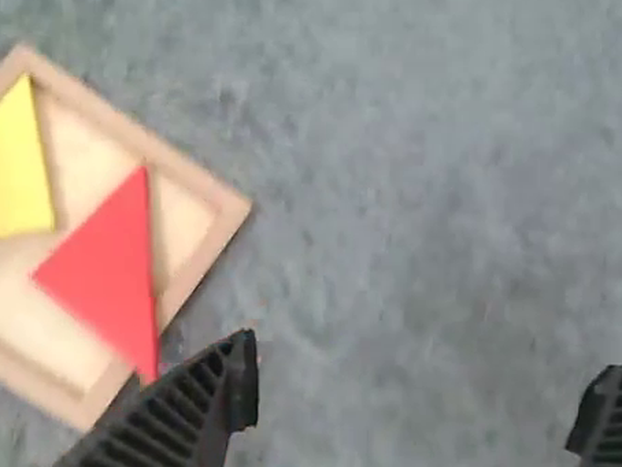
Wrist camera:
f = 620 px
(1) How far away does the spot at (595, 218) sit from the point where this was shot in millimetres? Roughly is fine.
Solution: Approximately 329mm
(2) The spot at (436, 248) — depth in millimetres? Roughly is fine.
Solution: Approximately 304mm
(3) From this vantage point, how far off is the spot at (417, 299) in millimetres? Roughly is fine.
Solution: Approximately 298mm
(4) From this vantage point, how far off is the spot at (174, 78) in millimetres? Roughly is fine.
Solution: Approximately 286mm
